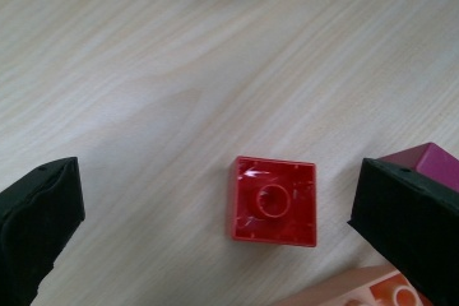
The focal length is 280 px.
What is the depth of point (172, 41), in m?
0.146
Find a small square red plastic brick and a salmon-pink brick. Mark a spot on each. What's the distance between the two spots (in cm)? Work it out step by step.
Small square red plastic brick: pixel (274, 202), depth: about 11.1 cm
Salmon-pink brick: pixel (379, 290), depth: about 10.2 cm
Gap across the image: about 4.8 cm
Depth gap = 11.1 - 10.2 = 0.9 cm
Straight-line distance = sqrt(gap across the image^2 + depth gap^2) = sqrt(4.8^2 + 0.9^2) = 4.9 cm
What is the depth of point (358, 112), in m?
0.139
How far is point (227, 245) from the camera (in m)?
0.122
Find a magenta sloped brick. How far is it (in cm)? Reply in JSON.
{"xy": [436, 163], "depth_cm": 10.0}
